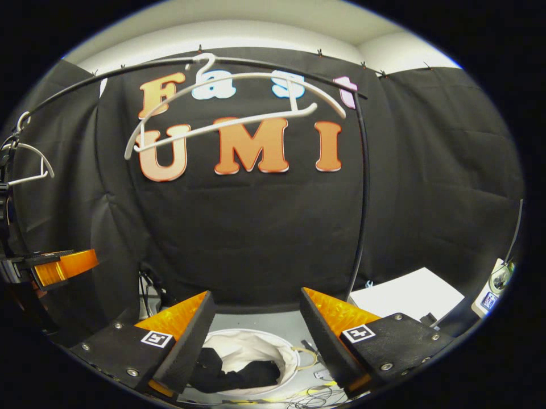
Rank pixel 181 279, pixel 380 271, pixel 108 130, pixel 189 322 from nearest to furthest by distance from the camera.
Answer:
pixel 189 322, pixel 108 130, pixel 181 279, pixel 380 271

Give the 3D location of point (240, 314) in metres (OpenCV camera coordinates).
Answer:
(-0.192, 0.838, 1.004)

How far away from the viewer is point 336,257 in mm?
1050

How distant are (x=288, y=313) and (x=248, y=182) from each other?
98.6 centimetres

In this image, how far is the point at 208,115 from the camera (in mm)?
804

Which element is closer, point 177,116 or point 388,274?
point 177,116

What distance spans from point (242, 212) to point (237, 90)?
759 millimetres

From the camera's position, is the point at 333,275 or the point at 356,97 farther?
the point at 333,275

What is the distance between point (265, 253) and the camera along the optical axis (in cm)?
96.3

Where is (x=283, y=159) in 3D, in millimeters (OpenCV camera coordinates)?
(58, -264, 915)

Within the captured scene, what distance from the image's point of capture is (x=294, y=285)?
3.366 ft

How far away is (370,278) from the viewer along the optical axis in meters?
1.166

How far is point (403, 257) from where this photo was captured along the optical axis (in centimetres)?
118.1

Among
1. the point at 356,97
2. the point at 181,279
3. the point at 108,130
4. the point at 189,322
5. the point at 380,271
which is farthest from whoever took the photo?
the point at 380,271

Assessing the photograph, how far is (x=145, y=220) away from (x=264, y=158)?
76.0 cm

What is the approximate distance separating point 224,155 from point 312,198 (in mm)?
521

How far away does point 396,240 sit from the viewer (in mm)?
1147

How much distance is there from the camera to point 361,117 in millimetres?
404

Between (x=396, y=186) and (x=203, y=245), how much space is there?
1.326m

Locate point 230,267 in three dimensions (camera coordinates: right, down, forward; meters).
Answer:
(-0.235, 0.406, 0.949)

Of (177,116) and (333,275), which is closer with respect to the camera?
(177,116)

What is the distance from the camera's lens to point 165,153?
2.600 feet

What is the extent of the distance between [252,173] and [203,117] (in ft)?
1.417
